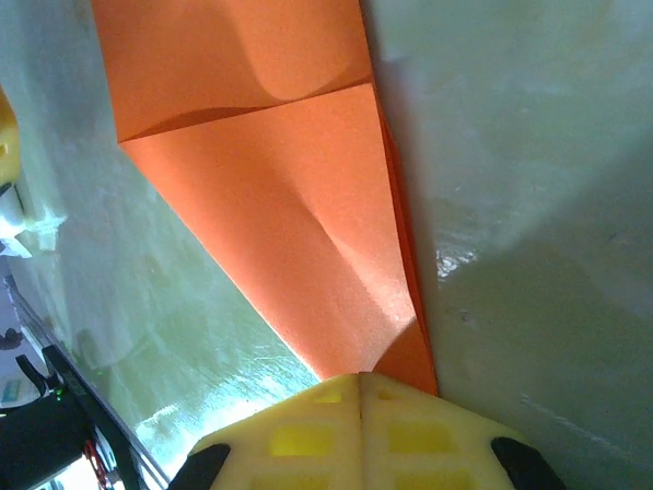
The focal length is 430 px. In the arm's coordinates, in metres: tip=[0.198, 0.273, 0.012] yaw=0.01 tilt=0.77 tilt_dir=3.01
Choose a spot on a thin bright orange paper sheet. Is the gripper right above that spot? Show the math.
Thin bright orange paper sheet: pixel (238, 68)
Where the gripper would land: (368, 389)
Gap right in the picture ≈ -0.031 m
Gap up in the picture ≈ 0.068 m
Picture right, in the arm's axes = (cos(yaw), sin(yaw)) = (cos(0.01), sin(0.01)) = (1.000, 0.010)
Picture up, in the arm's axes = (-sin(yaw), cos(yaw)) = (-0.010, 1.000)
Move = gap right × picture right + gap up × picture up = -0.031 × (1.000, 0.010) + 0.068 × (-0.010, 1.000) = (-0.032, 0.068) m
Goal = tip + move = (0.198, 0.273) + (-0.032, 0.068) = (0.166, 0.341) m
Distance to move = √((-0.032)² + 0.068²) = 0.075 m
Lined up (within 0.02 m)? 0.075 ≥ 0.02, so no
